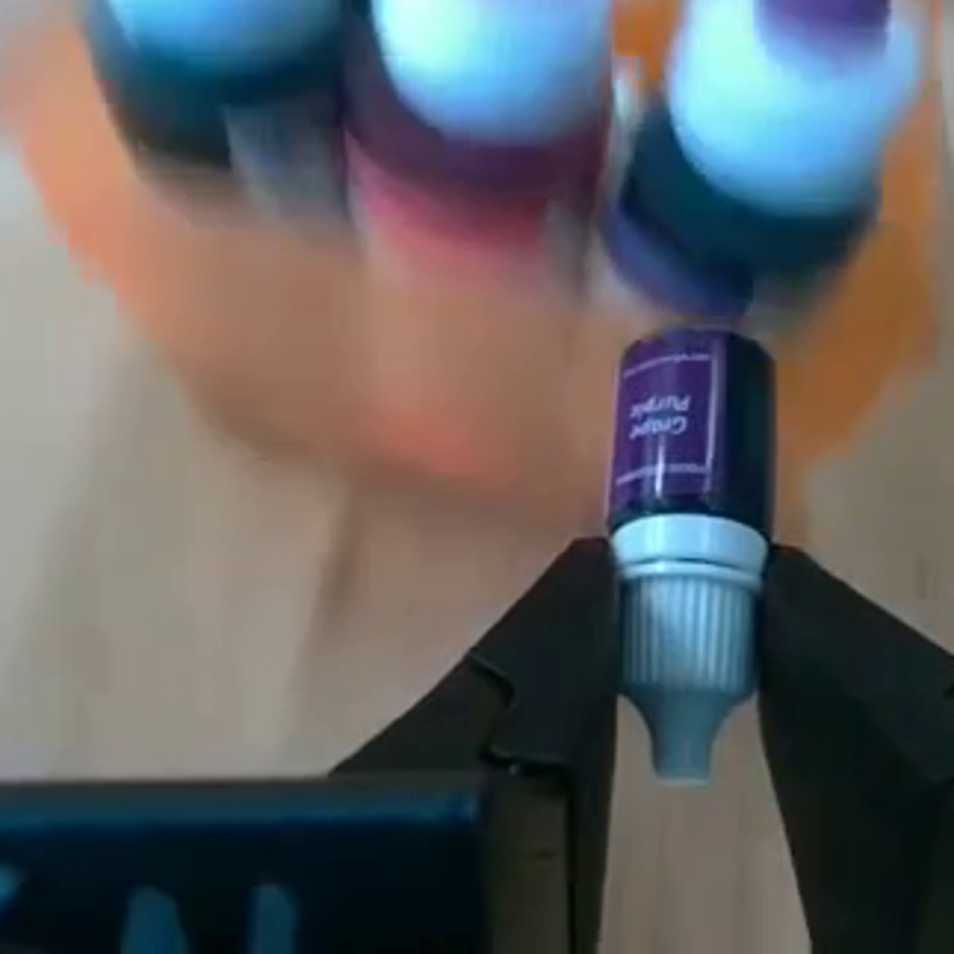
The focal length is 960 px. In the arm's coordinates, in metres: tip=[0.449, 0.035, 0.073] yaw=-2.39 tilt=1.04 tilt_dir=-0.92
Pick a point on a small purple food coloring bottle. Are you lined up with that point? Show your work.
Small purple food coloring bottle: at (692, 429)
Spot straight below the gripper: (705, 597)
Offset right in the picture ≈ -0.005 m
Offset up in the picture ≈ 0.009 m
Picture right, in the arm's axes = (cos(yaw), sin(yaw)) = (cos(-2.39), sin(-2.39)) = (-0.731, -0.683)
Picture up, in the arm's axes = (-sin(yaw), cos(yaw)) = (0.683, -0.731)
Move = offset right * picture right + offset up * picture up = -0.005 * (-0.731, -0.683) + 0.009 * (0.683, -0.731) = (0.010, -0.003) m
New position = tip + move = (0.449, 0.035) + (0.010, -0.003) = (0.459, 0.032) m
Distance to move = sqrt(0.010^2 + (-0.003)^2) = 0.010 m
Lined up (within 0.02 m)? 0.010 < 0.02, so yes
